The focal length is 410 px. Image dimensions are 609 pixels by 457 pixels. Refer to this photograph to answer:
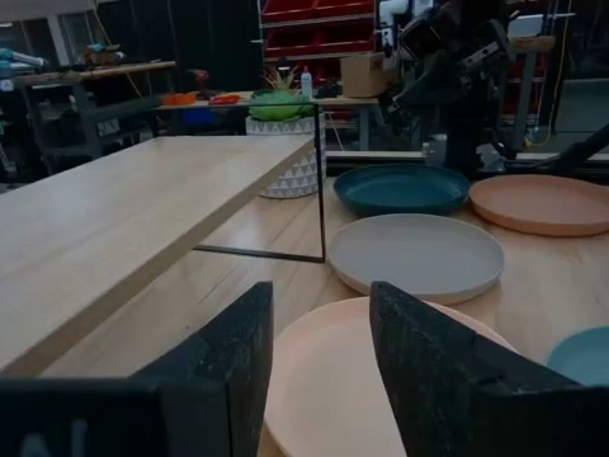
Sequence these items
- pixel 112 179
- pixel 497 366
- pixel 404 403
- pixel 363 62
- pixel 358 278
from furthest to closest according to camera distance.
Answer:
pixel 363 62
pixel 358 278
pixel 112 179
pixel 404 403
pixel 497 366

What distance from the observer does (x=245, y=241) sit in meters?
0.51

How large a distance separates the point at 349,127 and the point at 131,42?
2.38m

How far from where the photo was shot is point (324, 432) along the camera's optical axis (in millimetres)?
249

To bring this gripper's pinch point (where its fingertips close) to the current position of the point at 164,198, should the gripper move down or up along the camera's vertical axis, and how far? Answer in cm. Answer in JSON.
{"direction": "up", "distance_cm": 4.0}

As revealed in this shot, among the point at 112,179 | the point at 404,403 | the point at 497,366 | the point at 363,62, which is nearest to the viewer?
the point at 497,366

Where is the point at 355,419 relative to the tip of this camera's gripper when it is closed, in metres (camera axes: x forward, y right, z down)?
(0.148, 0.026, 0.100)

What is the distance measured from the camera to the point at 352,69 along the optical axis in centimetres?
271.7

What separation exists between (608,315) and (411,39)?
398 mm

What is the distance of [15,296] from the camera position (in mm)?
175

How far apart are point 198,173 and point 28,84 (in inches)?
116.57

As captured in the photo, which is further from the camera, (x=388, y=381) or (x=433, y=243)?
(x=433, y=243)

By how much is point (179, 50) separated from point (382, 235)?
4392 millimetres

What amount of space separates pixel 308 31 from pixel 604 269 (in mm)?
4419

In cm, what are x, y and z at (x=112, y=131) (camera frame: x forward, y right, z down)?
(278.9, -132.9, -67.1)

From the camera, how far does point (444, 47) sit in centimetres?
52.4

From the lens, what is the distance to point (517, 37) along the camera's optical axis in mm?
2420

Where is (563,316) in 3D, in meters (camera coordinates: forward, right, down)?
(0.351, 0.219, 0.074)

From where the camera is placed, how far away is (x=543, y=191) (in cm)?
62.0

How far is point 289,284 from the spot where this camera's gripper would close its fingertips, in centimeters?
30.4

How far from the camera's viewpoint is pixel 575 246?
46.7 centimetres

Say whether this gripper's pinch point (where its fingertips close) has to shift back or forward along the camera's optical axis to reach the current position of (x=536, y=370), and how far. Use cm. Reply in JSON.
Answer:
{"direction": "back", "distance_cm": 4.6}

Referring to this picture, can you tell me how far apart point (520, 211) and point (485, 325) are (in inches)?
11.12

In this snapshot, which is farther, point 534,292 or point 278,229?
point 278,229

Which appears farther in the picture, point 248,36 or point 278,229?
point 248,36

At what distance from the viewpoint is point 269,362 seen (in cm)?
9.7

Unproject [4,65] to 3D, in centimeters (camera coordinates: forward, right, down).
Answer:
(308.9, -232.8, -126.6)
